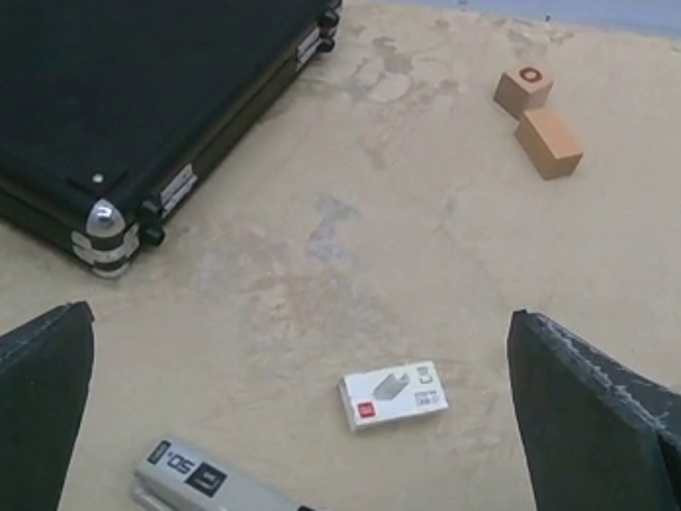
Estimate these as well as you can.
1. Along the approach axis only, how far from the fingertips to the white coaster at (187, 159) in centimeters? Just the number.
Not in frame
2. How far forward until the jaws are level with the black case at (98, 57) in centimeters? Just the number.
32.1
